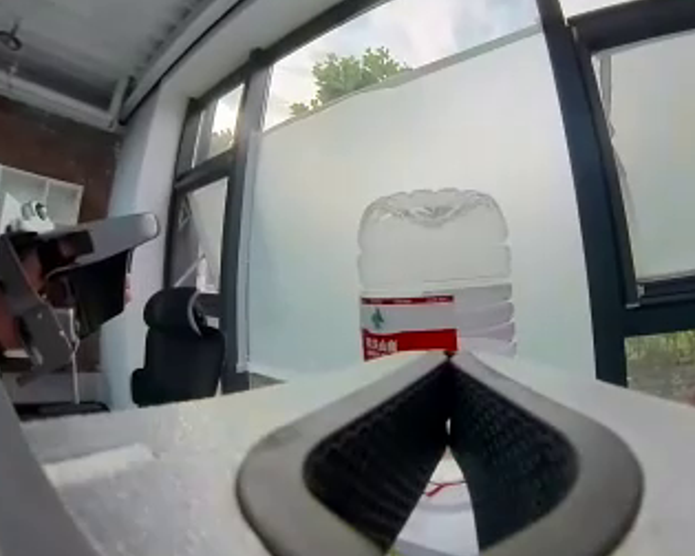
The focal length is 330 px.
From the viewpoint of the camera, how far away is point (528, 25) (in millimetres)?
789

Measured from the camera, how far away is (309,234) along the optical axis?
1.489m

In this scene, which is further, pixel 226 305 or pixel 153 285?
pixel 153 285

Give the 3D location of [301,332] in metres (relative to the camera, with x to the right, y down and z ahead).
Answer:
(-0.201, 0.233, 1.531)

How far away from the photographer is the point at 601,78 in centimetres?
62.7

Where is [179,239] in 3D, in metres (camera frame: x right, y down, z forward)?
(-1.219, -0.231, 2.463)

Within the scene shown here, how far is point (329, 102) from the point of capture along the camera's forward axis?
1429 millimetres

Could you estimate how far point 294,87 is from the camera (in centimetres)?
164.9

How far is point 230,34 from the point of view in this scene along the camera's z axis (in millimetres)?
1665

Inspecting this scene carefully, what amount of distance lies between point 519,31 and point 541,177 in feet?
1.786

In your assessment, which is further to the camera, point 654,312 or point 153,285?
point 153,285

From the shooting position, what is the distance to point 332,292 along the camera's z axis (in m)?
1.396

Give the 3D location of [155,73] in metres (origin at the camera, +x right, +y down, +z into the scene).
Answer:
(-1.554, -1.397, 2.213)

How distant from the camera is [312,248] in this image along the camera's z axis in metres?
1.476

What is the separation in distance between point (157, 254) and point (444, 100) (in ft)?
7.454

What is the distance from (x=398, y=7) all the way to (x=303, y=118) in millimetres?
704

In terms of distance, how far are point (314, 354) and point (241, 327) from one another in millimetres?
532

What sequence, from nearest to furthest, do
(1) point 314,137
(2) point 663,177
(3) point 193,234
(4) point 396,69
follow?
(2) point 663,177 < (4) point 396,69 < (1) point 314,137 < (3) point 193,234

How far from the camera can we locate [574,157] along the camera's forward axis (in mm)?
667

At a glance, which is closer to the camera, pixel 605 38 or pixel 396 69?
pixel 605 38

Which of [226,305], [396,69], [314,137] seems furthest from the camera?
[226,305]

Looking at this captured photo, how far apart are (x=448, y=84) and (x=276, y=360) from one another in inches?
55.64

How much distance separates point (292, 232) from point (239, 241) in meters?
0.403
